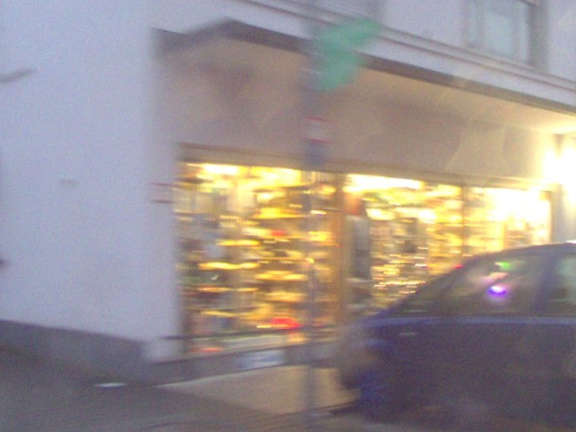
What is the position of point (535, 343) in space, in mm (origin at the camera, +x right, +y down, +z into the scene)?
(1915, 954, 6251)

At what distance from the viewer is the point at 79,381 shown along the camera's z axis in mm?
8459

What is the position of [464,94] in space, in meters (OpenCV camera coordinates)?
(2.47, -1.64, 11.53)

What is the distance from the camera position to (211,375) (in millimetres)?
8879

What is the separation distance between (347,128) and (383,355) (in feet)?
14.6

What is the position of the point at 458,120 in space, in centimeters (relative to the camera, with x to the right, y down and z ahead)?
(268, -144, 1286)

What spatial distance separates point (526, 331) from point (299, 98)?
4957 millimetres

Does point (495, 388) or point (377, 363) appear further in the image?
point (377, 363)

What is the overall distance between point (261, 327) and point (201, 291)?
102cm

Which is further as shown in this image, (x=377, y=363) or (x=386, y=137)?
(x=386, y=137)

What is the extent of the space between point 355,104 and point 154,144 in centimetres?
343

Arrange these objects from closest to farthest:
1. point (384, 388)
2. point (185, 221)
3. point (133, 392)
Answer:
point (384, 388) < point (133, 392) < point (185, 221)

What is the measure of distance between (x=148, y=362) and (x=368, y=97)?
4.94 metres

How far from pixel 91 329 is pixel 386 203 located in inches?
201

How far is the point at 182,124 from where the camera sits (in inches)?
355

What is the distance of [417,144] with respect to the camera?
12064 millimetres

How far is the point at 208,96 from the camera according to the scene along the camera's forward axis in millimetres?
9288

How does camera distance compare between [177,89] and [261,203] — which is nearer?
[177,89]

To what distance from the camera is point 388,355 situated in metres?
7.14

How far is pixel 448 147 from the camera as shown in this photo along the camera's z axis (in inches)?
499

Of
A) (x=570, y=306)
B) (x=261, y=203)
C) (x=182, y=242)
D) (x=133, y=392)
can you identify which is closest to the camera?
(x=570, y=306)

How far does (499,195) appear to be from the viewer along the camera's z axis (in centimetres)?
1627

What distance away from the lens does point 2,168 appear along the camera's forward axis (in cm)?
1128
